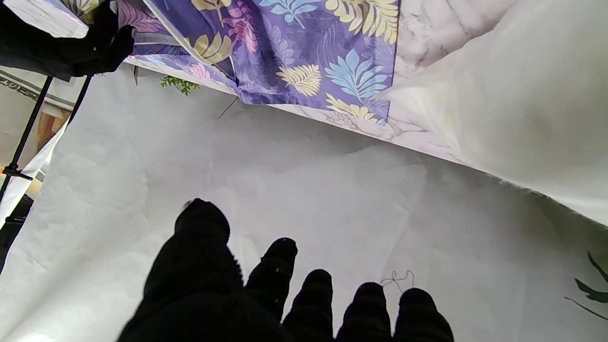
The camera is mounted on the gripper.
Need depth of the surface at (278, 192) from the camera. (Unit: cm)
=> 61.8 cm
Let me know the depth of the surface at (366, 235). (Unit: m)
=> 0.551 m
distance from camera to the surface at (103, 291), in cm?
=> 67.4 cm
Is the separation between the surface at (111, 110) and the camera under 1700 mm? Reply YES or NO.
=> YES
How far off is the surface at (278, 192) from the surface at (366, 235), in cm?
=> 22.3 cm
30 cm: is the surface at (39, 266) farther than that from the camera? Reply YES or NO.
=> YES
